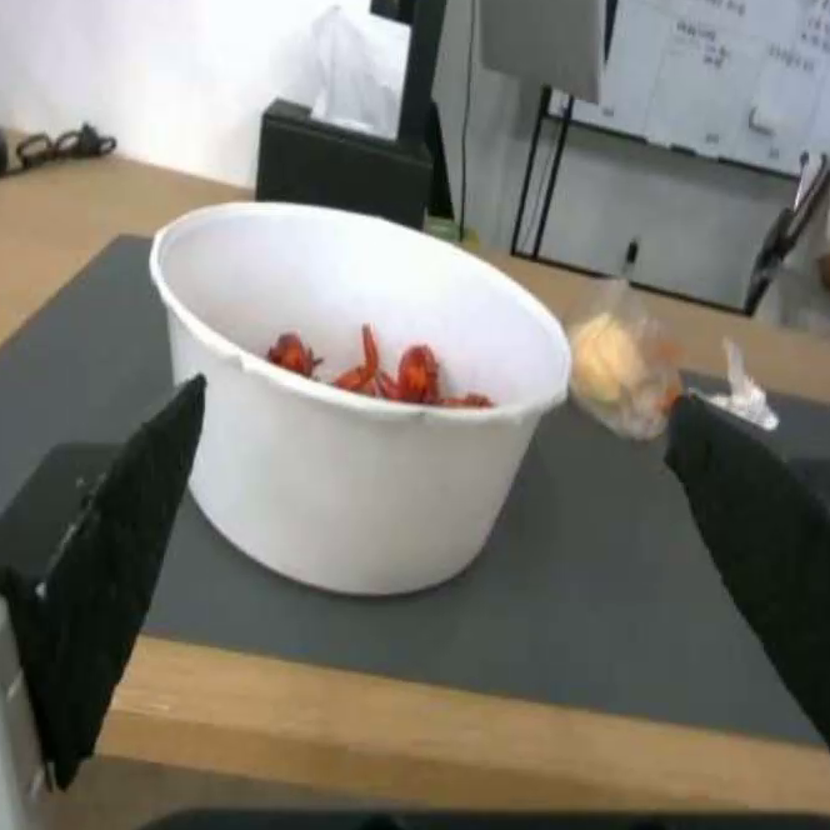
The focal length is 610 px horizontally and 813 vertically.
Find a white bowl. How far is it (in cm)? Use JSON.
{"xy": [358, 495], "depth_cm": 25.9}
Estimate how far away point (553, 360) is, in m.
0.338
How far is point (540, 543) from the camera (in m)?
0.362
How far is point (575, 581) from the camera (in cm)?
34.4
